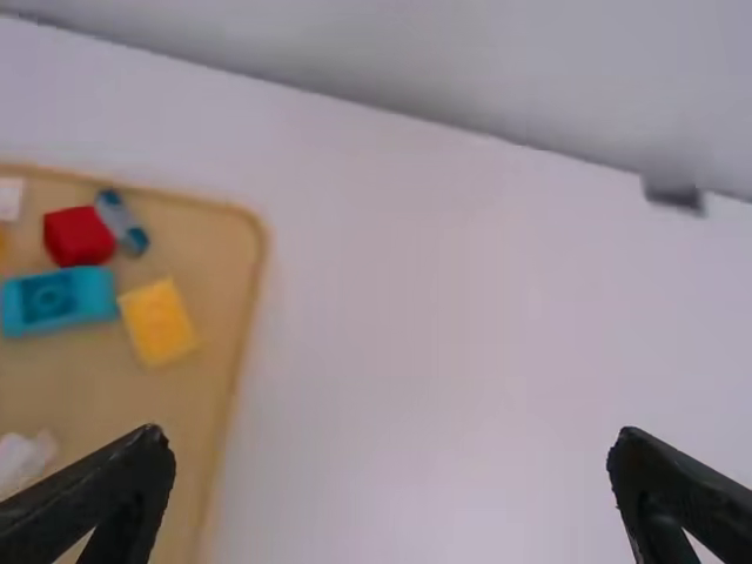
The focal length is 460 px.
Input: Sideways move to line up with the blue block located at (58, 300), please.
Output: 19.7 centimeters to the left to line up with the blue block located at (58, 300).
Input: how much further does the gripper need to advance to be level with the yellow block located at (159, 321)
Output: 17.1 centimeters ahead.
Input: The blue block located at (58, 300): how far in front of the fingers, along the direction the hand points?
Output: Close to 17.1 centimeters.
